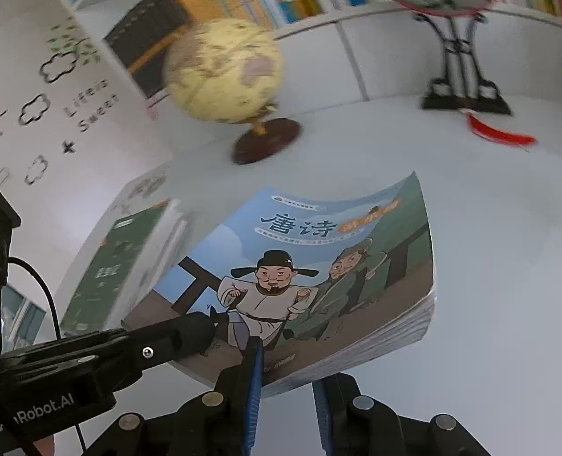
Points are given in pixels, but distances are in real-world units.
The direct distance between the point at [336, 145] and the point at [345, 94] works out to 173 millimetres.
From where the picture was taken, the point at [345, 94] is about 480 millimetres away.
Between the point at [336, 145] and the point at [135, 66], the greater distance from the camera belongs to the point at [135, 66].
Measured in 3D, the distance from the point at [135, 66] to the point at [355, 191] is 611 millimetres.
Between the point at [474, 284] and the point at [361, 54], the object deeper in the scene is the point at [361, 54].
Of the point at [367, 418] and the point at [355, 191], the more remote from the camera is the point at [355, 191].
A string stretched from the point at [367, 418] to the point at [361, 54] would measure 523 millimetres.
